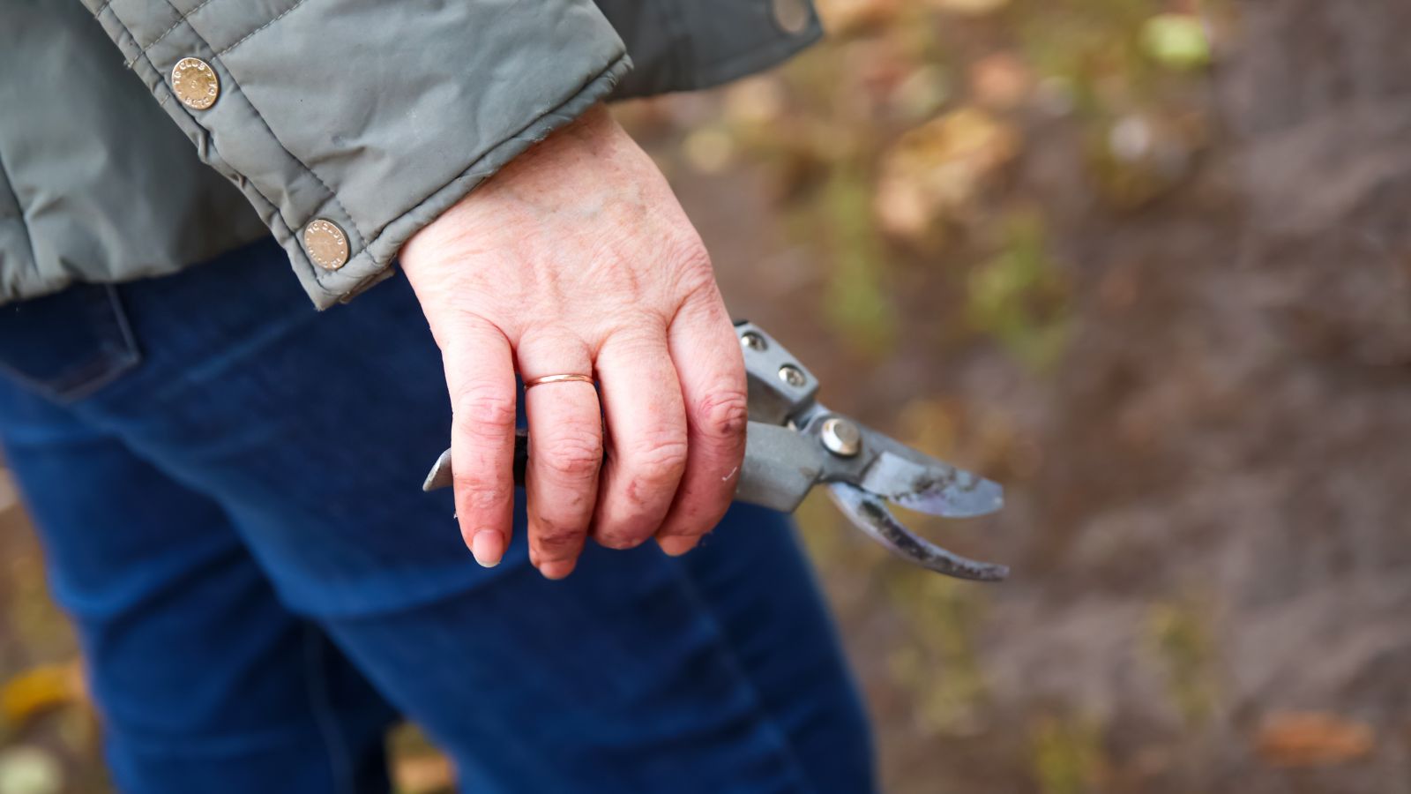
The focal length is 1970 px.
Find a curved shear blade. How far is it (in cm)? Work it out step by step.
Position in the image: (905, 538)
Opposite edges: (829, 492), (998, 580)
Size in pixels = √((998 − 829)² + (580 − 492)²) = 191 px
True size ≈ 6.1 cm
Distance from the camera = focal length × true size / size in pixels = 1970 × 6.1 / 191 = 62.9 cm
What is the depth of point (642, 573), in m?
0.689
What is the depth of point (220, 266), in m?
0.625
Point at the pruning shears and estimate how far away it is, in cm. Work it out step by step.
Position in the image: (832, 460)
Opposite edges: (444, 453), (998, 507)
Size in pixels = √((998 − 444)² + (507 − 453)²) = 557 px
True size ≈ 17.8 cm
Distance from the camera = focal length × true size / size in pixels = 1970 × 17.8 / 557 = 63.0 cm
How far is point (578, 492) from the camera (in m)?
0.564
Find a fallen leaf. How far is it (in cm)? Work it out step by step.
Position in the image: (940, 169)
Opposite edges: (878, 220), (1001, 120)
Size in pixels = √((1001 − 878)² + (220 − 120)²) = 159 px
True size ≈ 11.1 cm
Distance from the camera = focal length × true size / size in pixels = 1970 × 11.1 / 159 = 137.5 cm
